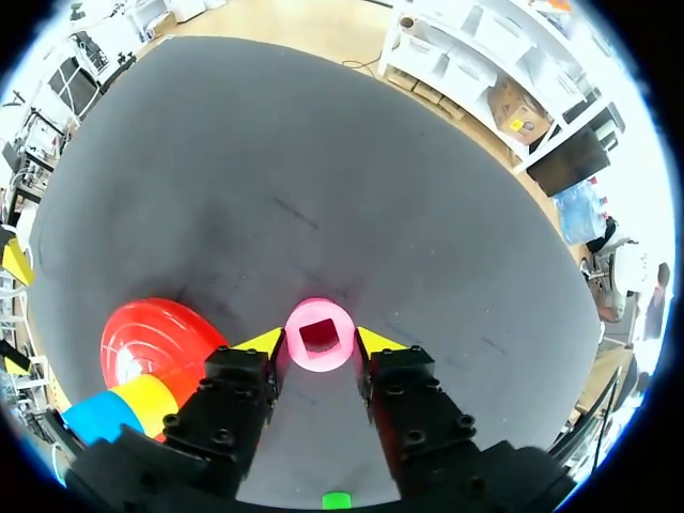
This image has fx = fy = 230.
From the lens, the surface at x=198, y=252 is about 160 mm away.
Taking depth into account, the pink cylinder at x=317, y=333 and the surface at x=455, y=402 are 157 mm apart.
The distance from the camera to the pink cylinder at x=317, y=333 comes out to 98 mm.
In camera coordinates, the surface at x=282, y=66 has a depth of 193 mm.
In this image, the depth of the surface at x=388, y=360 is roughly 75 mm.
Looking through the camera, the surface at x=455, y=402 is about 141 mm away.
In camera coordinates, the surface at x=222, y=175 has a depth of 170 mm.
Measured from the camera, the farther of the surface at x=224, y=84 and the surface at x=297, y=262 is the surface at x=224, y=84.
